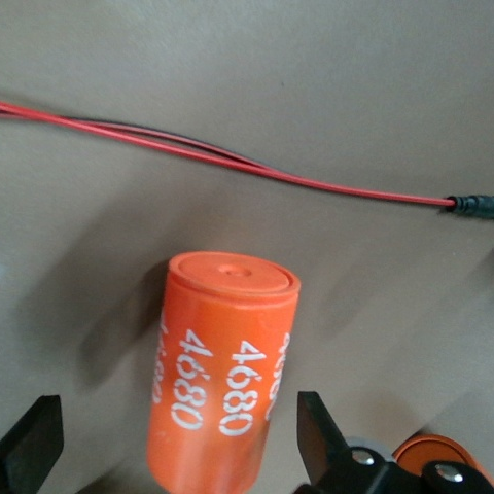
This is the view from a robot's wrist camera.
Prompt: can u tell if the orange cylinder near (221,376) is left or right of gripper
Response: right

